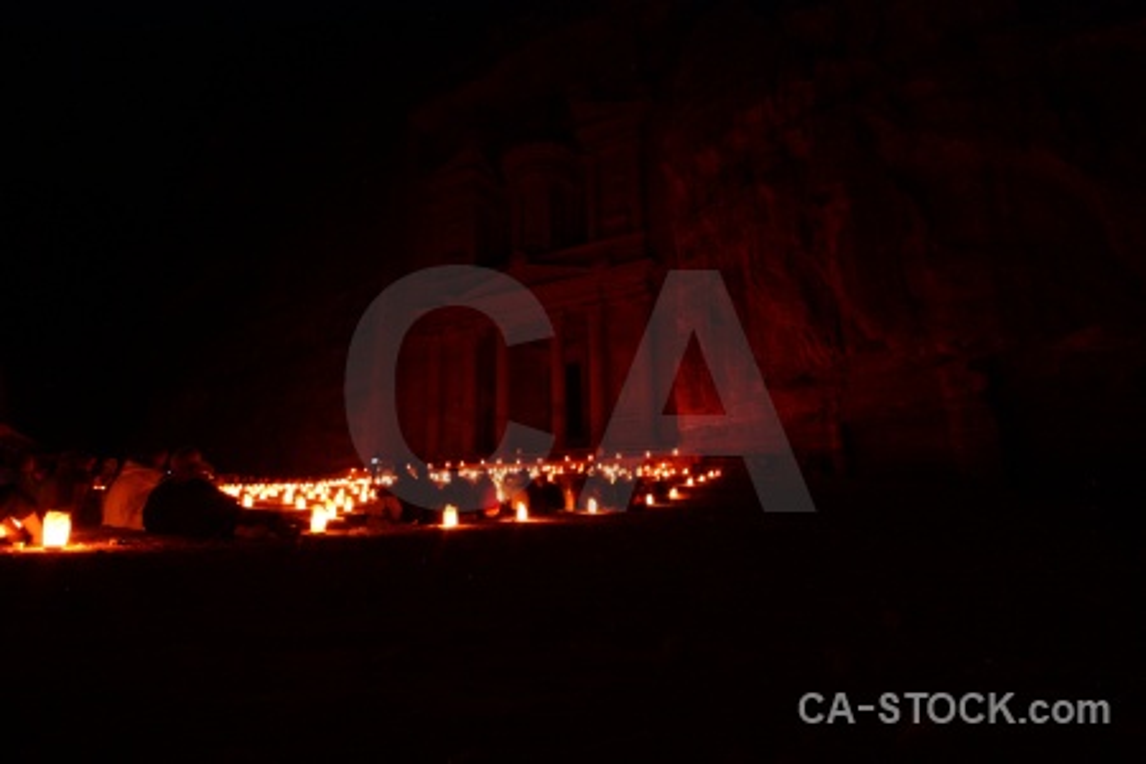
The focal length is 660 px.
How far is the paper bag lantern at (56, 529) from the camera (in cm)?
635.2
